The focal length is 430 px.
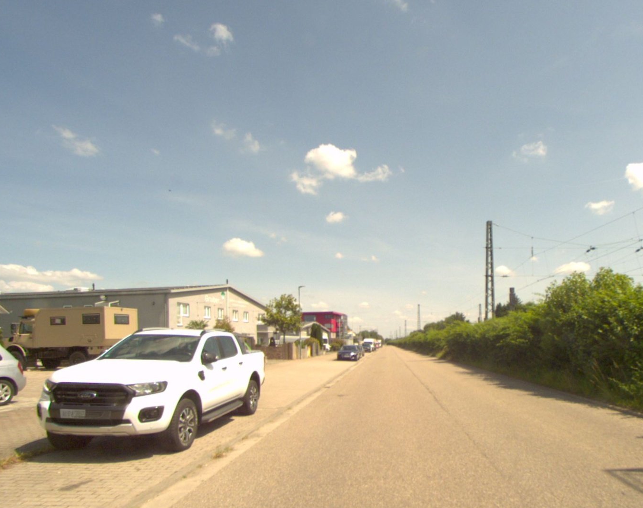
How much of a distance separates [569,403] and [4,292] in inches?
2514

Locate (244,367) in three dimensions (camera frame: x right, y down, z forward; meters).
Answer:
(-1.55, 2.35, 9.01)

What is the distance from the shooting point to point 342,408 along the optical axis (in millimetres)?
10678

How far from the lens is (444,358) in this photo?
34.4 metres

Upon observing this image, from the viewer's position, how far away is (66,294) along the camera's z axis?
45074mm

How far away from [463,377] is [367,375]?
5.30m

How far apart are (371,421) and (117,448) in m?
4.69

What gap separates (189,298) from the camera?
44137mm

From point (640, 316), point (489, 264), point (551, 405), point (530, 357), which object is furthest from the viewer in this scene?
point (489, 264)

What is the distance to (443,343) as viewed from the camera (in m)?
40.3

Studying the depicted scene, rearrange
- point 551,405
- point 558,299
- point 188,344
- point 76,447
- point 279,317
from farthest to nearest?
1. point 279,317
2. point 558,299
3. point 551,405
4. point 188,344
5. point 76,447

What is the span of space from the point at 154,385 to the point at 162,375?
507mm

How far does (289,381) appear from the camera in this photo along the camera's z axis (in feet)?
58.1

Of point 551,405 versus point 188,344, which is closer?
point 188,344

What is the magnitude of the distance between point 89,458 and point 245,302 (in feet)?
157

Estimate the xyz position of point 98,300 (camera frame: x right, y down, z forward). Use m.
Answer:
(-20.43, 4.73, 44.01)

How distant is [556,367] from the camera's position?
1201cm

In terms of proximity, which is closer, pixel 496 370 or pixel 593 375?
pixel 593 375

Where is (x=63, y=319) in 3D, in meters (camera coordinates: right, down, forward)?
(-13.15, 3.59, 24.48)

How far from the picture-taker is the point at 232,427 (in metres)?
8.57

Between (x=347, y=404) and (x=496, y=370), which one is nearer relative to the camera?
(x=347, y=404)

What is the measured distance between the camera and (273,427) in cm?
854

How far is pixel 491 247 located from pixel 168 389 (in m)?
31.2
